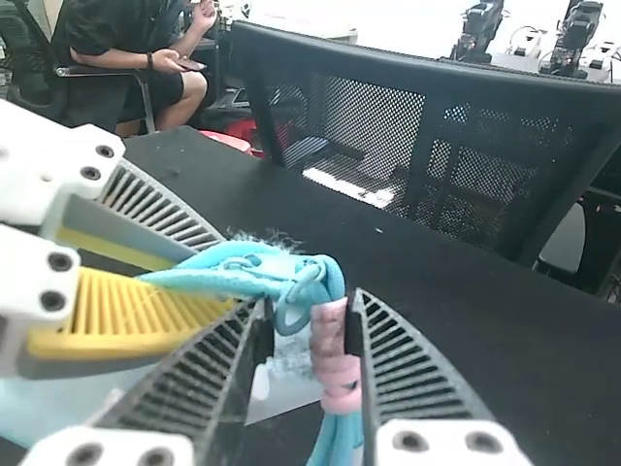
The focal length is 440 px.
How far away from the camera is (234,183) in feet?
1.897

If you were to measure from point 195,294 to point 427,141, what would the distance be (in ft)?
1.480

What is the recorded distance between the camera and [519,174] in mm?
502

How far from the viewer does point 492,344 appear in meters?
0.370

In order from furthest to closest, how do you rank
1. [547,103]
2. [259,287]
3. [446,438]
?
[547,103] > [259,287] > [446,438]

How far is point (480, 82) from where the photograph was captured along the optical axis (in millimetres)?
467

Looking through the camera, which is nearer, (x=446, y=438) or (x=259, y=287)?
(x=446, y=438)

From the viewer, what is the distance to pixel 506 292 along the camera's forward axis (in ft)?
1.397

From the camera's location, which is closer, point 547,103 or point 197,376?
point 197,376

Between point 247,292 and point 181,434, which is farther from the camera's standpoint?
point 247,292

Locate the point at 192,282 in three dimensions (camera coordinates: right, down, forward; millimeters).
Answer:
(-38, 18, 148)

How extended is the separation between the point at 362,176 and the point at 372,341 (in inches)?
20.69

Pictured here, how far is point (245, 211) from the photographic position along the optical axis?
1.719 ft

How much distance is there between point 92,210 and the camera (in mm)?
150

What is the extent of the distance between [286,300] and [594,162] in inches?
17.47

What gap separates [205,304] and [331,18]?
2.235 meters

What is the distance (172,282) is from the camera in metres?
0.147

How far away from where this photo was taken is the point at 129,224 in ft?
0.522

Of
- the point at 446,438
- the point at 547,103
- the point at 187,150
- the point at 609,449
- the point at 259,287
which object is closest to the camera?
the point at 446,438

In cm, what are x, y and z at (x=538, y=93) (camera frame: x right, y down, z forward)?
(23.4, -13.5, 44.4)

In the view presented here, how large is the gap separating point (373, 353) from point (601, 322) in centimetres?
39.0

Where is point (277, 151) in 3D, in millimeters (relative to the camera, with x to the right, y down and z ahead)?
(-43, -119, 687)

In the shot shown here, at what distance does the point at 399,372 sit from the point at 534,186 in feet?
1.556
